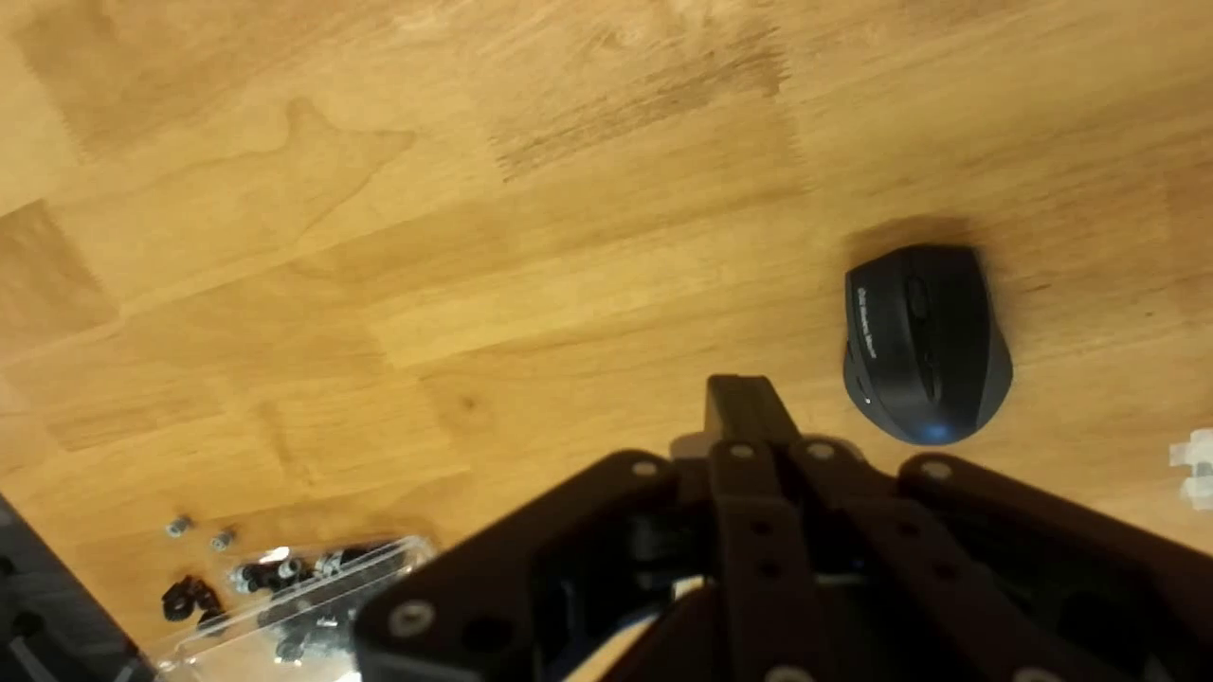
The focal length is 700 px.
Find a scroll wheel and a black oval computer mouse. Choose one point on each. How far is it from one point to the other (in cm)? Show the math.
Scroll wheel: pixel (915, 287), depth ≈ 29.5 cm
Black oval computer mouse: pixel (929, 356), depth ≈ 29.6 cm
Difference across the image ≈ 3.0 cm
Depth difference = 29.6 - 29.5 = 0.1 cm
Total distance = √(difference across the image² + depth difference²) = √(3.0² + 0.1²) = 3.0 cm
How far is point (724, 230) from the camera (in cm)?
32.2
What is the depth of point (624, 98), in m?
0.304
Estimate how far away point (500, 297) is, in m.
0.364
